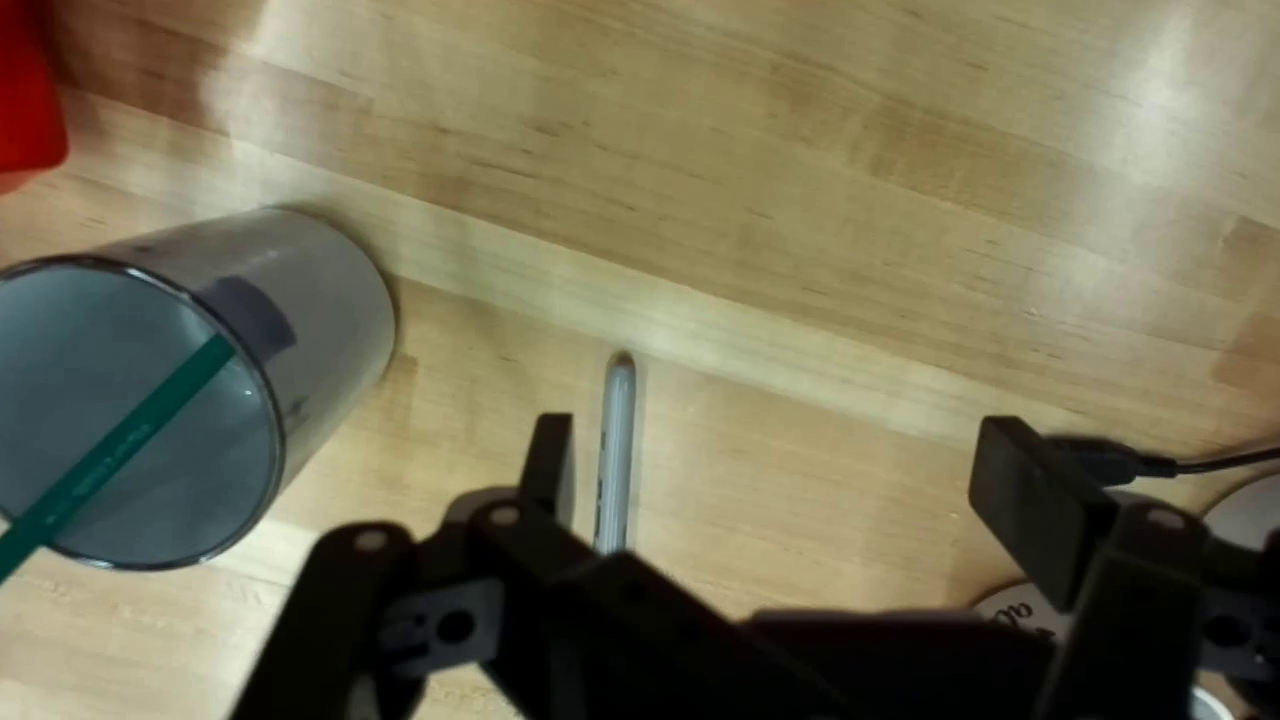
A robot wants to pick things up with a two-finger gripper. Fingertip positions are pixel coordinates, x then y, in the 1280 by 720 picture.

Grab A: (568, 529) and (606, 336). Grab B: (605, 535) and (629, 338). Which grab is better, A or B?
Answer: B

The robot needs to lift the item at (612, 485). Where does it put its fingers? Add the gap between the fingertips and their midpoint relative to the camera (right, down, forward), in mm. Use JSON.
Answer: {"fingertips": [[567, 440], [664, 443]], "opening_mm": 34, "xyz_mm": [-9, 29, 259]}

